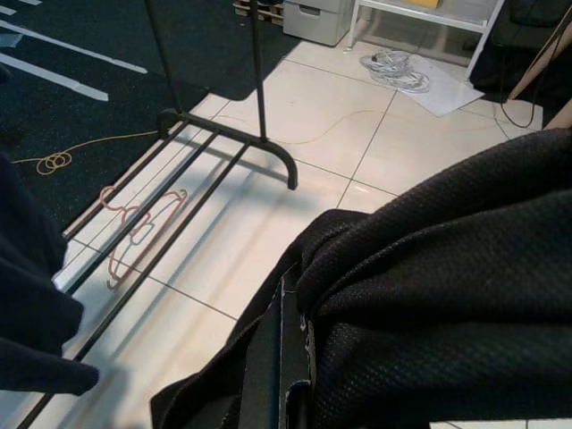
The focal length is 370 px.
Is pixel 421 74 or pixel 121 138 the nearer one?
pixel 121 138

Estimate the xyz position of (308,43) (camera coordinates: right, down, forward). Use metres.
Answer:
(0.078, -0.735, 1.557)

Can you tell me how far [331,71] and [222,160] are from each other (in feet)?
2.070

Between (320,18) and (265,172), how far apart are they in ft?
2.653

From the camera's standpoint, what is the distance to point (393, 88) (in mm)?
1371

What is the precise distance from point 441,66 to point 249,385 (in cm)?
167.5

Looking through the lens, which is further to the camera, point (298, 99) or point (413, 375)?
point (298, 99)

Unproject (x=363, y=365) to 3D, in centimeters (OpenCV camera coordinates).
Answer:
(1.4, 2.8, 6.8)

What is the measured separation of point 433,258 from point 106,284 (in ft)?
3.007

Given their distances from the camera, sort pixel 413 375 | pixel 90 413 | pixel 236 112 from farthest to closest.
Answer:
pixel 236 112
pixel 90 413
pixel 413 375

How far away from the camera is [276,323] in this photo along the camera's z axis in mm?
78

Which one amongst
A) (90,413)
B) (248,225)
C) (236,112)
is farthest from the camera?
(236,112)

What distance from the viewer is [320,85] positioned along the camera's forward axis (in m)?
1.366

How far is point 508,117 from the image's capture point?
4.236 feet

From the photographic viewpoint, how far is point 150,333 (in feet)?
2.516

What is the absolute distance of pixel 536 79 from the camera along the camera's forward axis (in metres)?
1.339

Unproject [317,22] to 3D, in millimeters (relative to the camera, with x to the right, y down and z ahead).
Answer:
(111, -789, 1490)

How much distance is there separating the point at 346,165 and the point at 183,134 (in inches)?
20.81

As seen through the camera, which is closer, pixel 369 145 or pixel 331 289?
pixel 331 289

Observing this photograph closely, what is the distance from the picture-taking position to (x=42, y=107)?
1203mm

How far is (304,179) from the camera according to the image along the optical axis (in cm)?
106.3

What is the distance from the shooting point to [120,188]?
0.991 meters

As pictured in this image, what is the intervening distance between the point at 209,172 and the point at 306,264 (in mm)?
1018
